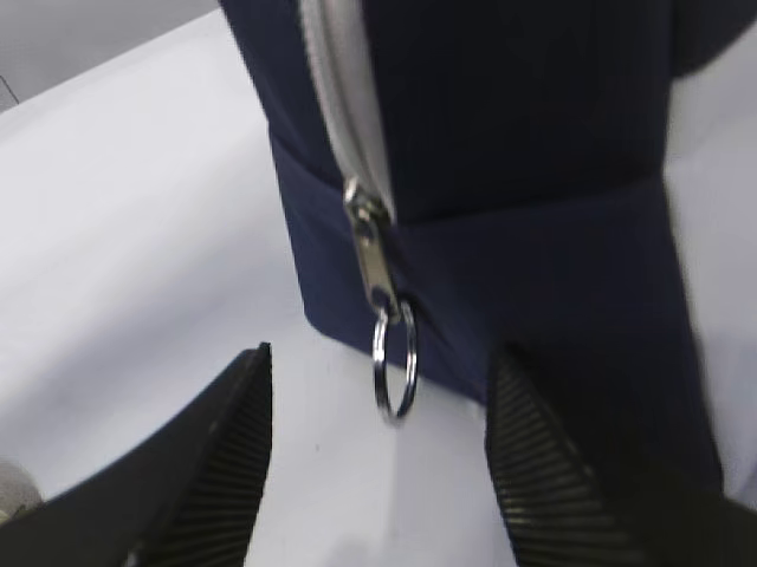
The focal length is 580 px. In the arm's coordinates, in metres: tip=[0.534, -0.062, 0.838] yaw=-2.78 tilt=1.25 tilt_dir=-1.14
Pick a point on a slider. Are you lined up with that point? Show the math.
Slider: at (374, 255)
Where the gripper would land, going straight down: (423, 517)
Error right in the image: about 0.003 m
Error up in the image: about 0.023 m
Image right, in the arm's axes = (cos(yaw), sin(yaw)) = (cos(-2.78), sin(-2.78)) = (-0.935, -0.354)
Image up, in the arm's axes = (-sin(yaw), cos(yaw)) = (0.354, -0.935)
Move = error right * image right + error up * image up = 0.003 * (-0.935, -0.354) + 0.023 * (0.354, -0.935) = (0.005, -0.023) m
Target = tip + move = (0.534, -0.062) + (0.005, -0.023) = (0.539, -0.085) m
Length of the move = sqrt(0.005^2 + (-0.023)^2) = 0.024 m
Lined up (within 0.02 m)? 0.024 >= 0.02, so no
